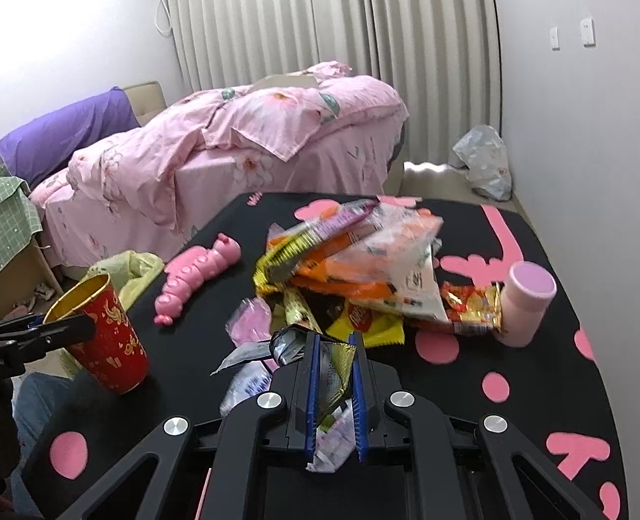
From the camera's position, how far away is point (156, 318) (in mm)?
282

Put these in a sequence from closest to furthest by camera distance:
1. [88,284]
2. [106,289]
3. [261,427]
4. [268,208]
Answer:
1. [261,427]
2. [106,289]
3. [88,284]
4. [268,208]

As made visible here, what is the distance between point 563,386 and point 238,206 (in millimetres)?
528

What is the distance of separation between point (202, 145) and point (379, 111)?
0.475 m

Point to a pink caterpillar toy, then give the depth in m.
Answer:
(196, 277), 0.331 m

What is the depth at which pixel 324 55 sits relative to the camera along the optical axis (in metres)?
1.922

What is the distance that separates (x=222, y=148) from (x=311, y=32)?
1.916 m

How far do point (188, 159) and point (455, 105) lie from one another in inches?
75.80

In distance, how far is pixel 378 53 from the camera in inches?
69.51

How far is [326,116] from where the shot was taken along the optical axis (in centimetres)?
55.9

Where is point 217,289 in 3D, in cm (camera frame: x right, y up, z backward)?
(-12.0, -3.3, -33.8)

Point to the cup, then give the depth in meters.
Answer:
(105, 334), 0.177 meters

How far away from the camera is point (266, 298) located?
281mm

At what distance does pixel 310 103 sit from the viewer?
1.760 ft

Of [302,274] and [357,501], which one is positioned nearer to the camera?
[357,501]

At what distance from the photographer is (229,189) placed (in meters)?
0.638

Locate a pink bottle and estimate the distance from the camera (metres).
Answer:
(524, 302), 0.214 metres

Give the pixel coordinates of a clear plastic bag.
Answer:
(483, 160)

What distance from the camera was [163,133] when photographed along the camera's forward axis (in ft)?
2.173

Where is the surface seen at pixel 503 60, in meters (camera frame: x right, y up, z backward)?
(1.210, 1.353, -1.421)

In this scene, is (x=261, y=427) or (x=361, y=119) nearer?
(x=261, y=427)
